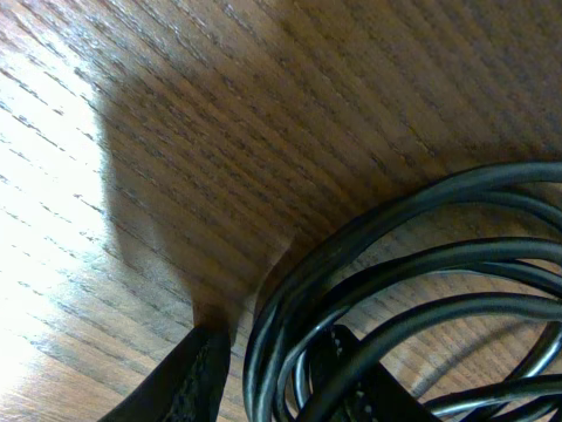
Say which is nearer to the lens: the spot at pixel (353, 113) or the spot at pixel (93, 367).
the spot at pixel (353, 113)
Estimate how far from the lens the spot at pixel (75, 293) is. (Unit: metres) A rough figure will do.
0.08 metres
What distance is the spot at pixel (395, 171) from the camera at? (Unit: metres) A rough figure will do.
0.08 metres
